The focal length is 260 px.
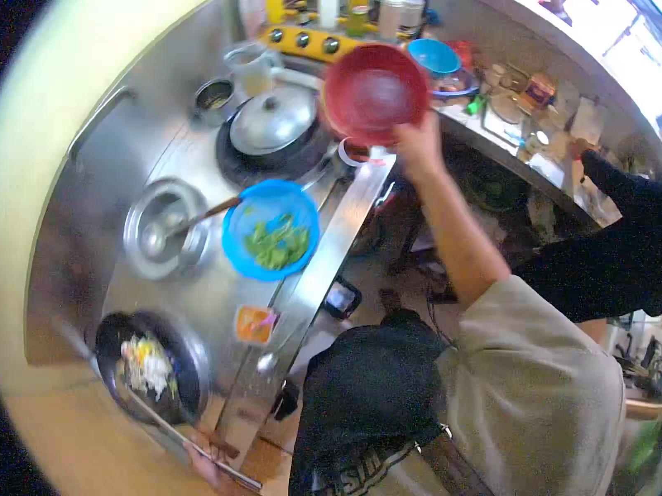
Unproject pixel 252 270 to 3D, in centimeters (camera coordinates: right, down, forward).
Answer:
(-18.4, 5.3, 57.6)

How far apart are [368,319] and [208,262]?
841 millimetres

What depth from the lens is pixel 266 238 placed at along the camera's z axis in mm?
658

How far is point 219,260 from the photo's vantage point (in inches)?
27.39

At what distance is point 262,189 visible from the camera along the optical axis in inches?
24.87

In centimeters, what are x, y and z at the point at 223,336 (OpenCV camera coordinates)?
(-30.5, 24.3, 63.5)

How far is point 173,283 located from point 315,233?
17.16 inches

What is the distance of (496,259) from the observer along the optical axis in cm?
32.1

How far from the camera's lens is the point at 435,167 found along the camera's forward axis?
14.23 inches

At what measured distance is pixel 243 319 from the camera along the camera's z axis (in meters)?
0.624

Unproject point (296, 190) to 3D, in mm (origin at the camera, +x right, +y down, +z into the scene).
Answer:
(-92, -153, 662)

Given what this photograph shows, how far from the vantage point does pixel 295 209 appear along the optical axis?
67.0cm

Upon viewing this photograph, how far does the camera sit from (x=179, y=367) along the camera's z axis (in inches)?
22.63

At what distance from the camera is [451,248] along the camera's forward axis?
0.364m

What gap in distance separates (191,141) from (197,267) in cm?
50.3

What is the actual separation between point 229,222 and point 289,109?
1.102 ft
